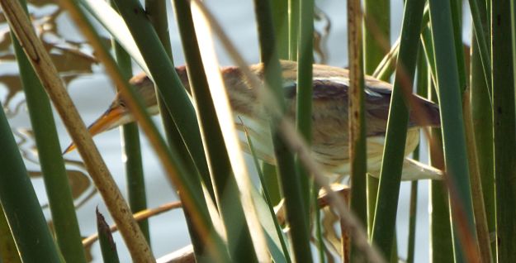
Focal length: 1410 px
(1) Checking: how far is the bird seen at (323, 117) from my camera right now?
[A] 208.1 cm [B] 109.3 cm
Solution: B
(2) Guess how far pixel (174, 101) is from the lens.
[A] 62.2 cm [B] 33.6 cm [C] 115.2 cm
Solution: A
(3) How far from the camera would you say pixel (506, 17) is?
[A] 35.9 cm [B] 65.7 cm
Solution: B
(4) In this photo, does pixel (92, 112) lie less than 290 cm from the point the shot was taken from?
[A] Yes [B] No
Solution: A
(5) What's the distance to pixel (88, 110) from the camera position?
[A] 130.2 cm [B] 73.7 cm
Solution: A
